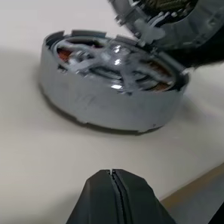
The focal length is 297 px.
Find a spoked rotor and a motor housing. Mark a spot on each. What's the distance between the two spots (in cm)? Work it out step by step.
Spoked rotor: pixel (117, 56), depth ~ 16.7 cm
Motor housing: pixel (102, 104), depth ~ 14.4 cm
Difference across the image ~ 3.3 cm
Depth difference = 16.7 - 14.4 = 2.3 cm
Straight-line distance = sqrt(difference across the image**2 + depth difference**2) = sqrt(3.3**2 + 2.3**2) = 4.0 cm
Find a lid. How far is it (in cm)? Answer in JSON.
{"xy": [170, 2], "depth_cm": 14.5}
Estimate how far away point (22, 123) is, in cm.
15.4
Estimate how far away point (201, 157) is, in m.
0.160
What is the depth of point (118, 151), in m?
0.154
